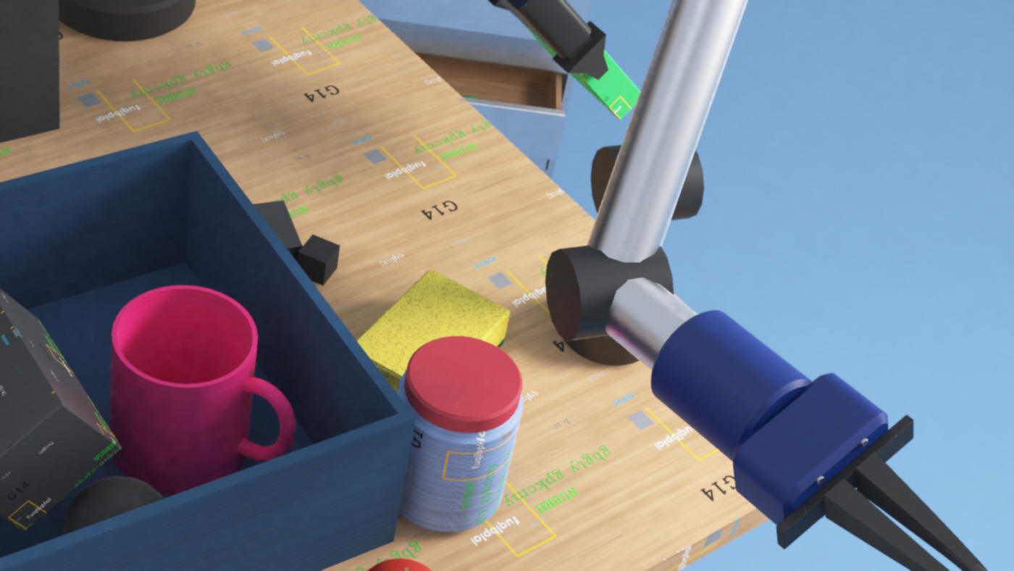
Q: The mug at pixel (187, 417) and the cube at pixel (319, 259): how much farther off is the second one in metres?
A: 0.21 m
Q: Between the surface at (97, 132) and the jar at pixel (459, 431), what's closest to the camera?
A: The jar at pixel (459, 431)
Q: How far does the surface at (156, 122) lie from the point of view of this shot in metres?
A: 1.51 m
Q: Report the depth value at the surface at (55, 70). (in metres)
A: 1.32 m
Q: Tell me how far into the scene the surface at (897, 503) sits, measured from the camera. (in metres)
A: 1.01 m
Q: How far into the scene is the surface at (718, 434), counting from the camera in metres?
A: 1.06 m
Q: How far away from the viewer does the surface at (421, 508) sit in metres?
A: 1.23 m
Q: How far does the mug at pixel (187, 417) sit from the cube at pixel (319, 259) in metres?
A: 0.24 m
